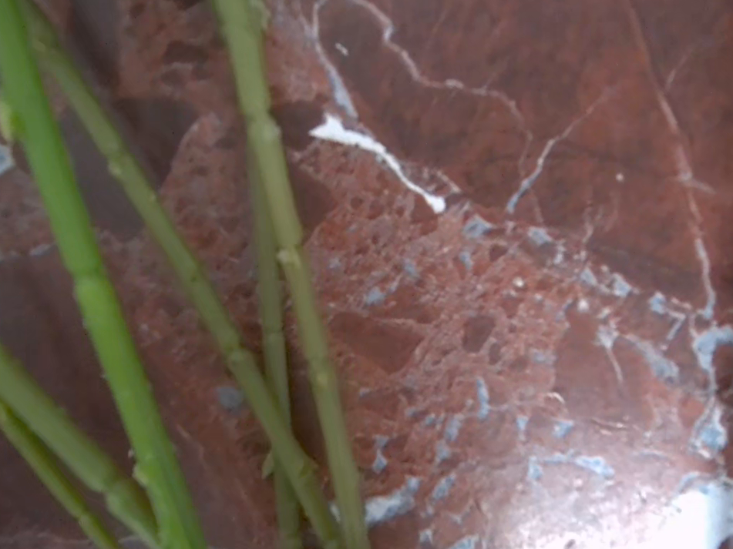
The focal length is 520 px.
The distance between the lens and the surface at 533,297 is 9.6 cm.
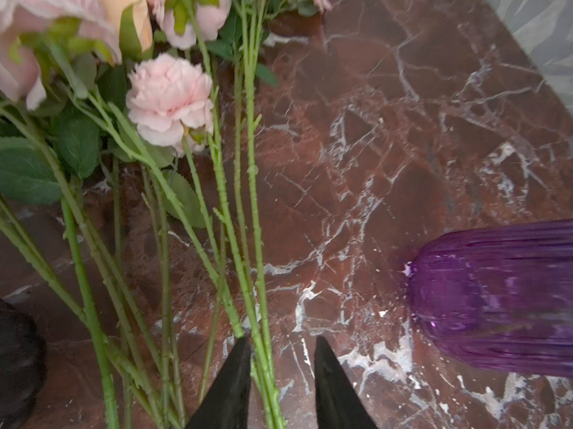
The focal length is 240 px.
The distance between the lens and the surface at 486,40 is 39.7 cm.
